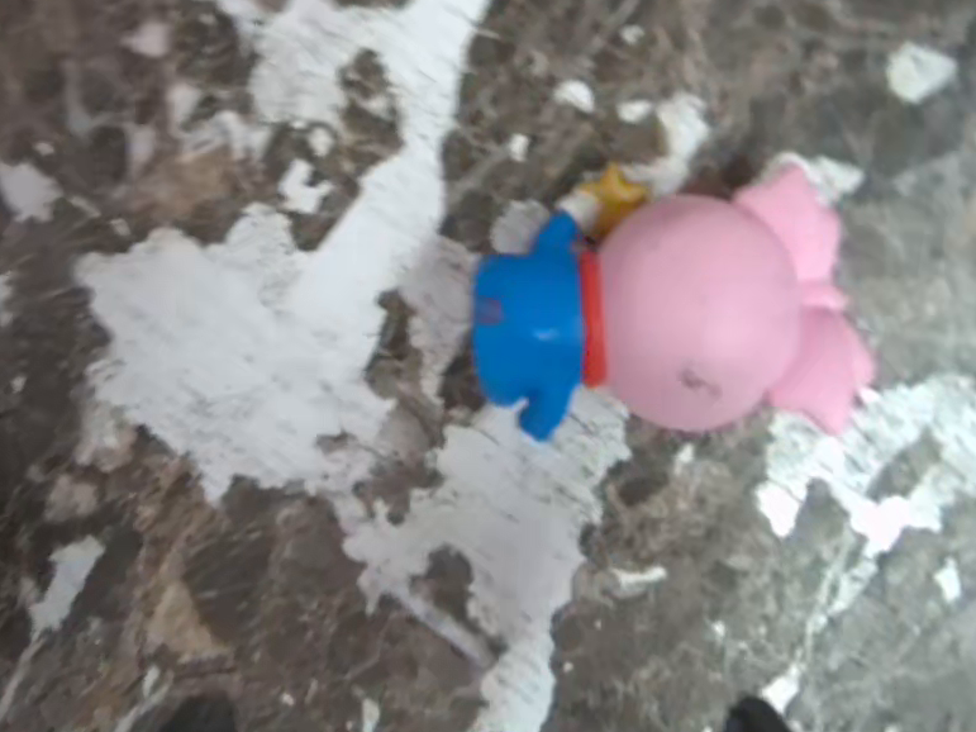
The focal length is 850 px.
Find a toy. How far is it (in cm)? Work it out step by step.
Position in the image: (696, 314)
Endpoints: (475, 305), (845, 298)
Apparent size = √((845 - 475)² + (305 - 298)²) = 370 px
Real size ≈ 5.0 cm
Distance = focal length · real size / apparent size = 850 · 5.0 / 370 = 11.5 cm
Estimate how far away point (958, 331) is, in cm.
12.3
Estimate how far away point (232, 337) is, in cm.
14.3
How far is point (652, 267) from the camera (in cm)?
10.7
